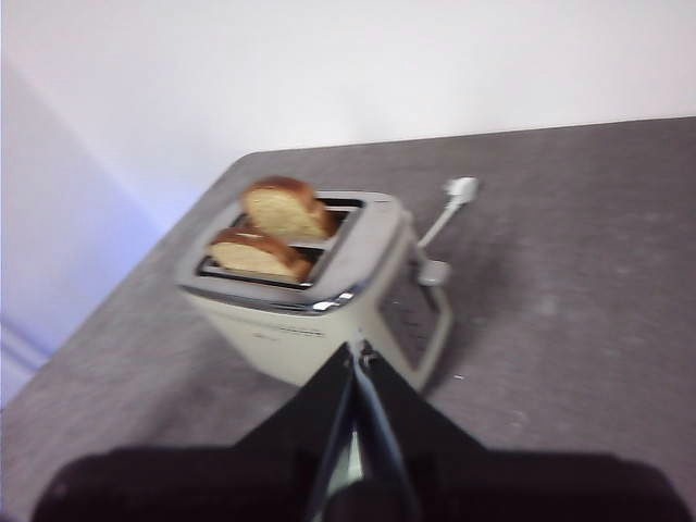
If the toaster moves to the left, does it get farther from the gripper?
no
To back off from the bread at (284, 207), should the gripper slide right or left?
right
